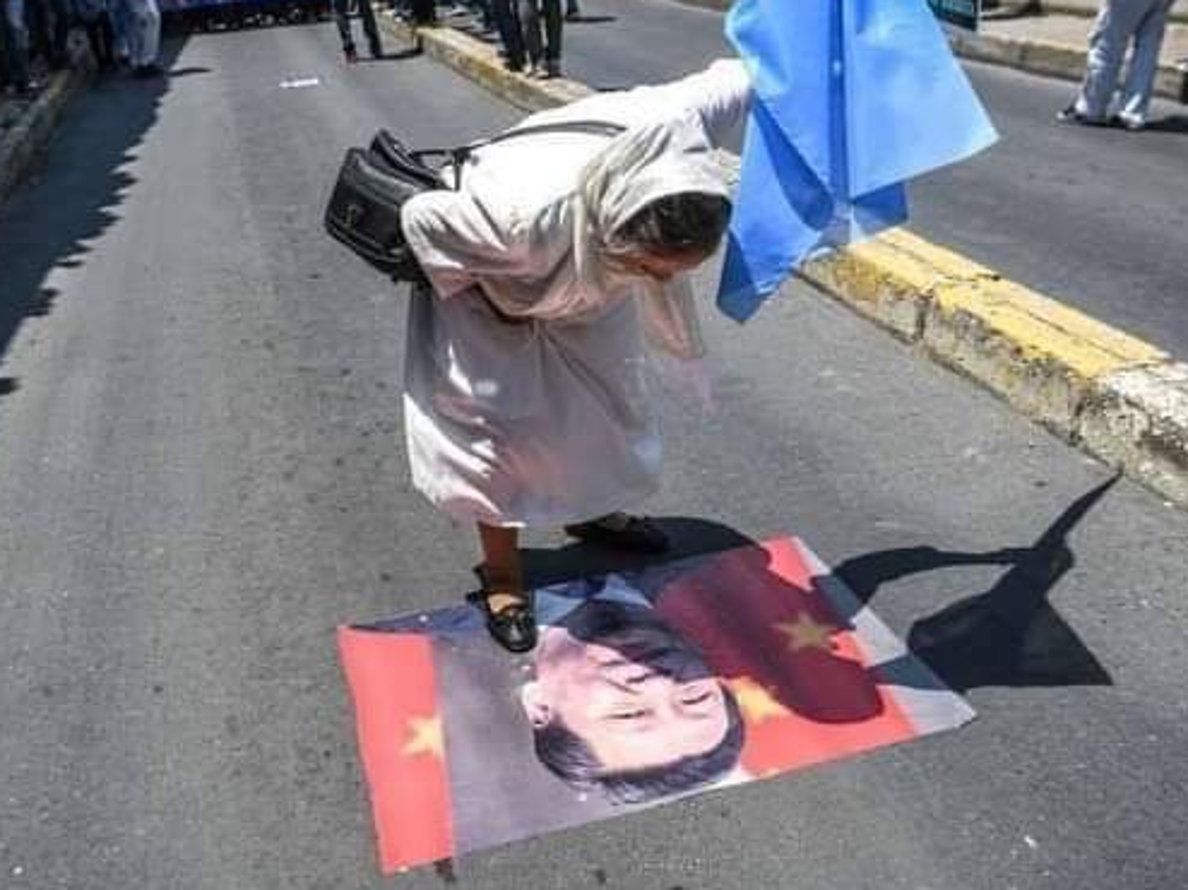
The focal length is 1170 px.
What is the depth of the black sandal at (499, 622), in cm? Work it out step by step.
Edge pixels: (469, 601), (533, 601)
Physical size ≈ 15.7 cm
Size in pixels = 533 − 469 = 64 px
Depth = focal length × physical size ÷ size in pixels = 1170 × 15.7 ÷ 64 = 287.0 cm
